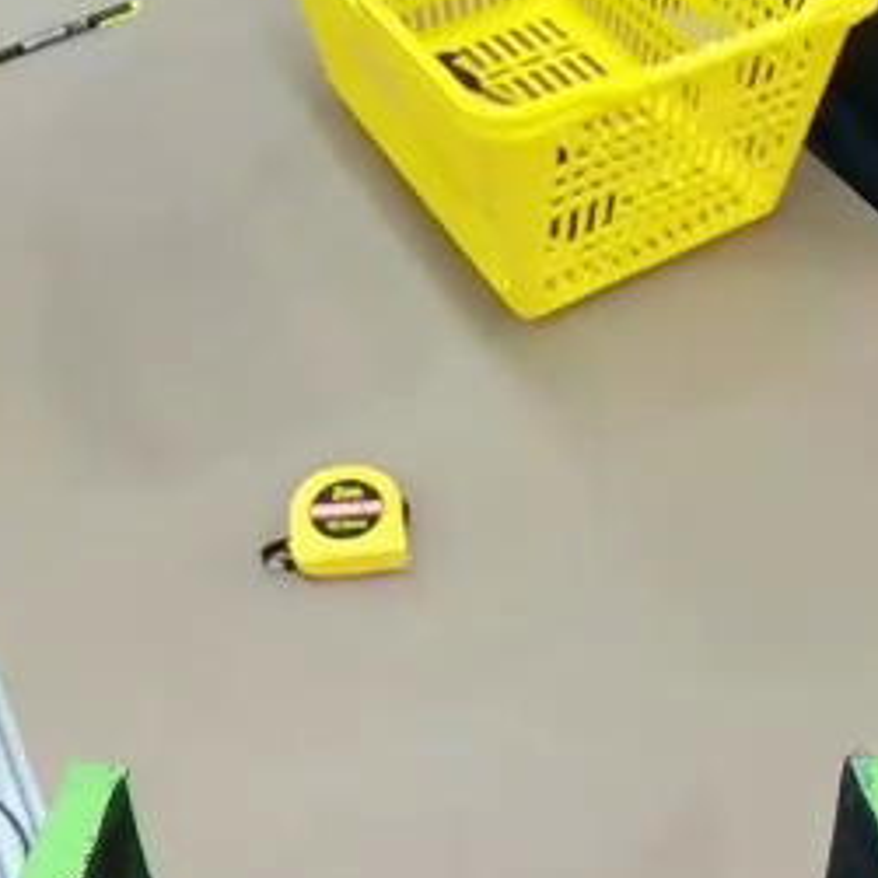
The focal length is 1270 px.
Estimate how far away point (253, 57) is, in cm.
92.6
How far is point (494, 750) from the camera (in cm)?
58.3
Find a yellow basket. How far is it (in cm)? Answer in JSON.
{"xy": [585, 22], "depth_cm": 90.2}
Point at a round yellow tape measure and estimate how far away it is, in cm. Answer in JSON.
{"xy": [351, 519], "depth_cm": 64.3}
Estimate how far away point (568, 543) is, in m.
0.649
